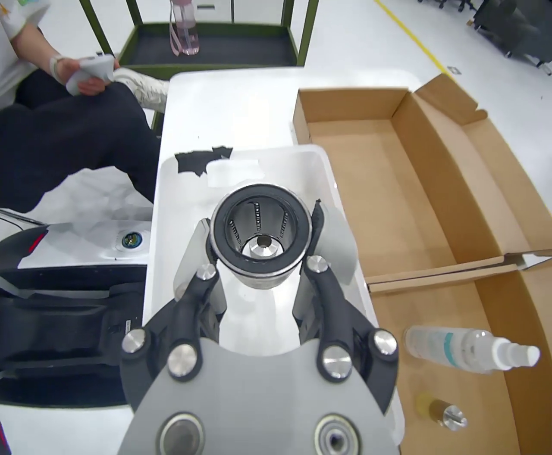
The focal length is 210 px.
Operator: Estimate the true distance between the spot at (181, 29) and the spot at (441, 418). Measure in cm.
Robot: Approximately 116.3 centimeters.
Operator: How far back from the lens is the spot at (97, 25) (cm)?
Robot: Approximately 53.3 centimeters.
Operator: How far is the spot at (181, 29) from where the picture was taken (cm)?
Robot: Approximately 71.9 centimeters.
Operator: Please estimate how far the spot at (97, 25) lies from the spot at (158, 297). Measure in cm.
Robot: Approximately 81.3 centimeters.
Operator: How much depth separates the spot at (441, 418) from the spot at (179, 141) (cm)?
Robot: Approximately 18.7 centimeters.
